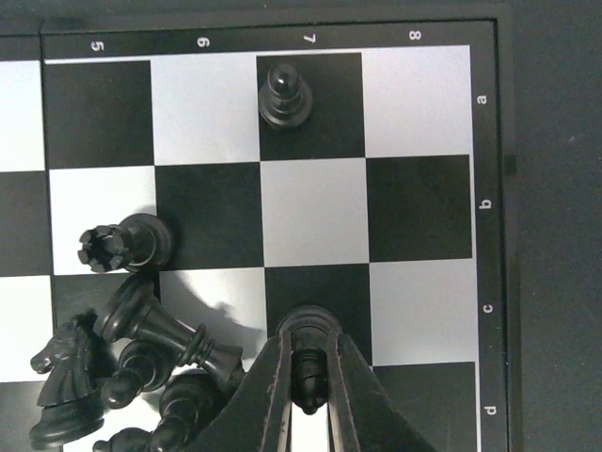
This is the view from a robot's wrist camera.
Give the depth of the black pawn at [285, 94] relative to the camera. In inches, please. 3.6 inches
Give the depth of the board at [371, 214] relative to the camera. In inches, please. 4.4 inches
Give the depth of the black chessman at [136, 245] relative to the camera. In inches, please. 3.8 inches
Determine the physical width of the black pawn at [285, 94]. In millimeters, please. 15 millimeters
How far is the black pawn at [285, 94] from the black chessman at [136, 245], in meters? 0.055 meters
